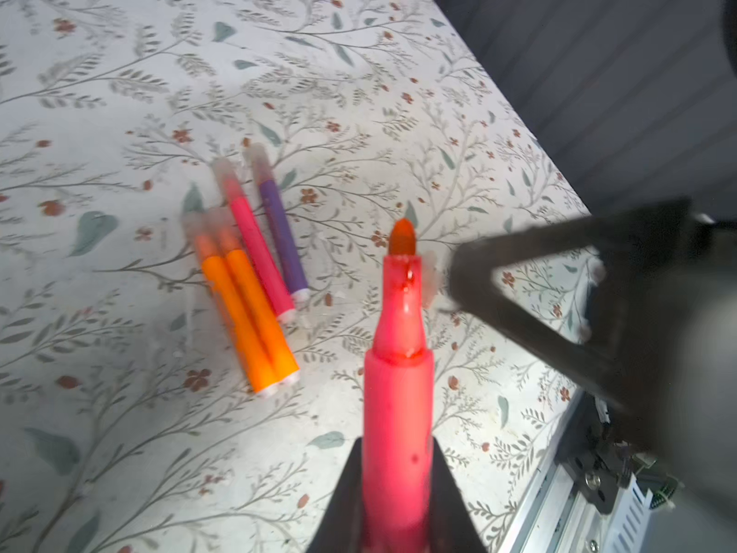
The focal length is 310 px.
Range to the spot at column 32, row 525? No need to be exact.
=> 164 millimeters
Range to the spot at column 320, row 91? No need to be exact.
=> 341 millimeters
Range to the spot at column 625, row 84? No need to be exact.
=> 423 millimeters
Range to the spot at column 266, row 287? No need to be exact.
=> 235 millimeters
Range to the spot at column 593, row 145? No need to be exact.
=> 483 millimeters
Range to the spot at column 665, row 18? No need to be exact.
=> 368 millimeters
